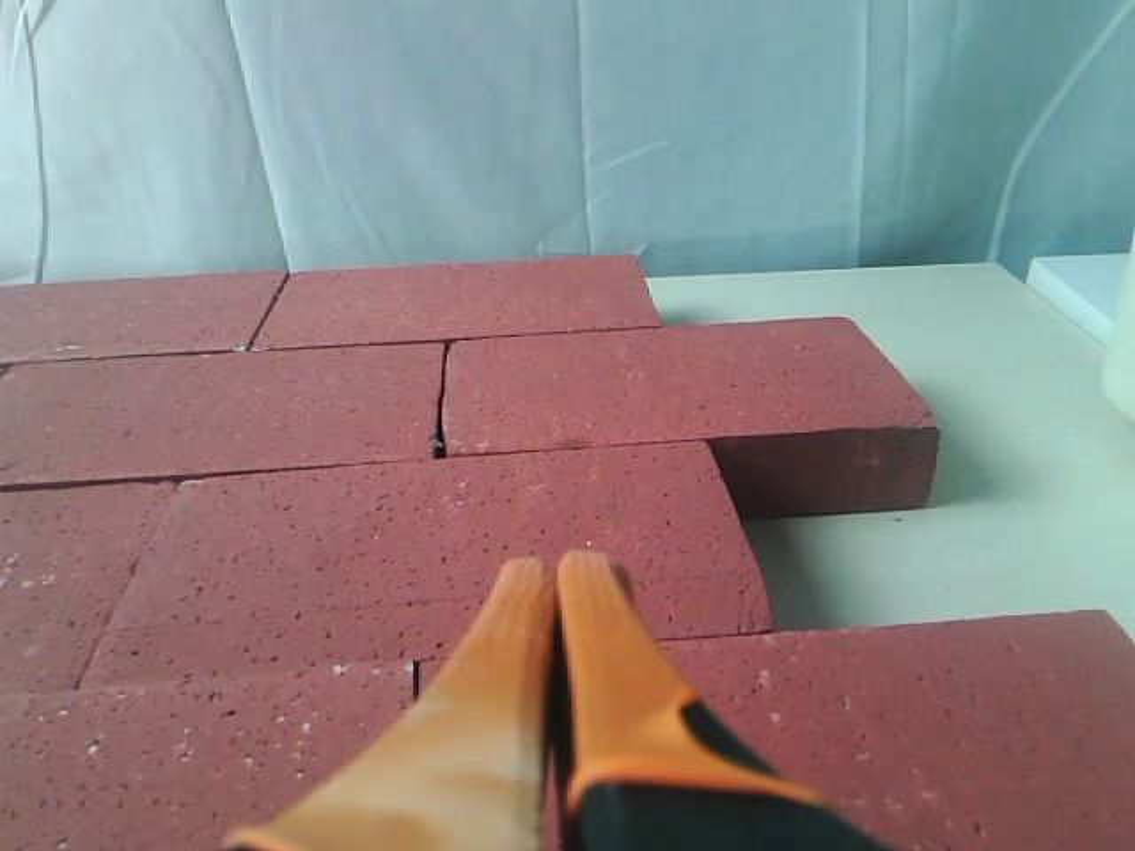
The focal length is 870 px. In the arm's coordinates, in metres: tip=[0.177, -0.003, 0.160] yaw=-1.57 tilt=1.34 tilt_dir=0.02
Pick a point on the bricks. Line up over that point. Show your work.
Bricks: at (446, 532)
Going straight down, the gripper lands: below the picture
Offset right in the picture ≈ -0.053 m
Offset up in the picture ≈ 0.177 m
Picture right, in the arm's axes = (cos(yaw), sin(yaw)) = (cos(-1.57), sin(-1.57)) = (0.001, -1.000)
Picture up, in the arm's axes = (-sin(yaw), cos(yaw)) = (1.000, 0.001)
Move = offset right × picture right + offset up × picture up = -0.053 × (0.001, -1.000) + 0.177 × (1.000, 0.001) = (0.177, 0.053) m
Target = tip + move = (0.177, -0.003) + (0.177, 0.053) = (0.354, 0.050) m
Length of the move = √(0.177² + 0.053²) = 0.185 m
Lined up already (within 0.02 m)? 0.185 ≥ 0.02, so no
